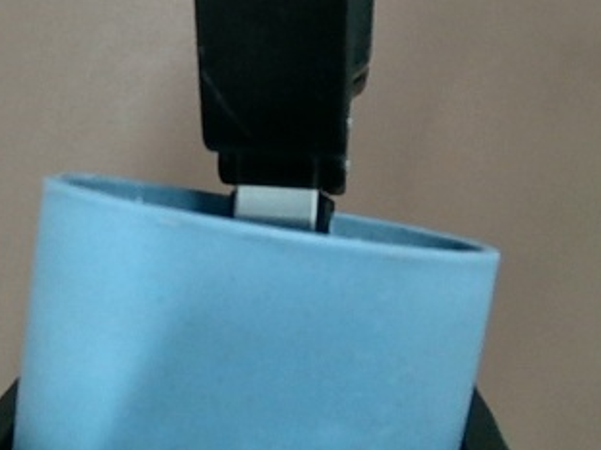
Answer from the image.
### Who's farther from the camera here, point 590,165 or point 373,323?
point 590,165

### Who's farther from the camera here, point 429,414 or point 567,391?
point 567,391

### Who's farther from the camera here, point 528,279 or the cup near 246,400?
point 528,279

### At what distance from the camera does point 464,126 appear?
26.9 in

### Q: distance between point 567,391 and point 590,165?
8.2 in

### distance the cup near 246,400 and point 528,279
24.4 in

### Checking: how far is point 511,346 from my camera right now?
26.4 in

